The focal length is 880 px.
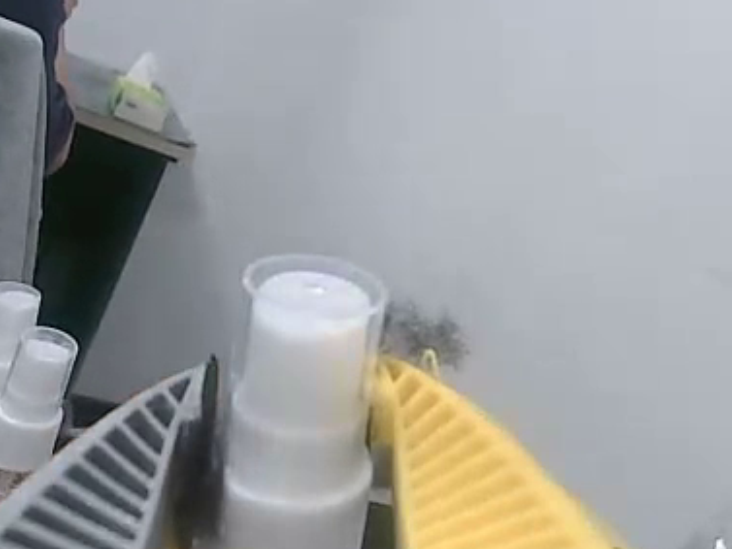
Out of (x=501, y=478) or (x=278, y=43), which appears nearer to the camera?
(x=501, y=478)

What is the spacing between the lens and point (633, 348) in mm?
1009

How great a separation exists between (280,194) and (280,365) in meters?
1.437

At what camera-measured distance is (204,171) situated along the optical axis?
1.586 meters

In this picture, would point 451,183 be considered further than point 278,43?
No

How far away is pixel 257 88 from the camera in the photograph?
1.582m

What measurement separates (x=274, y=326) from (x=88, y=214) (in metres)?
1.418

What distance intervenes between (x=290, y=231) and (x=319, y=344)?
1412mm

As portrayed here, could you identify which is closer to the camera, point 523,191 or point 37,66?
point 37,66

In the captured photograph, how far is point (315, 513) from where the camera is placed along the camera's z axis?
117mm

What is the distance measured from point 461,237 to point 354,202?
0.814ft

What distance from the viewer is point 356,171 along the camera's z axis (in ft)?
4.724

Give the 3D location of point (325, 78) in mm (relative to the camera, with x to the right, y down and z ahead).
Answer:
(-72, -349, 1549)

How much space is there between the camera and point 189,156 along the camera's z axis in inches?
63.83

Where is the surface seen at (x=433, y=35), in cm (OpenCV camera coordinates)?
(10.8, -37.9, 138.6)

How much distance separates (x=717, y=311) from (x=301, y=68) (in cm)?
88.5

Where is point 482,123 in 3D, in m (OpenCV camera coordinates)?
(0.167, -0.218, 1.266)

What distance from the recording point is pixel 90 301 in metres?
1.500

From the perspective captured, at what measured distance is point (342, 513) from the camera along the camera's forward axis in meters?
0.119

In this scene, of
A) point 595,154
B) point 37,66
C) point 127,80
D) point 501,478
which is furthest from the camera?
point 127,80

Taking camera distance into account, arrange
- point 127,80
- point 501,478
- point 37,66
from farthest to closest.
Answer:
point 127,80 > point 37,66 > point 501,478

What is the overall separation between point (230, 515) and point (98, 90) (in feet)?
4.713

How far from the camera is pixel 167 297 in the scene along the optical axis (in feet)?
5.170
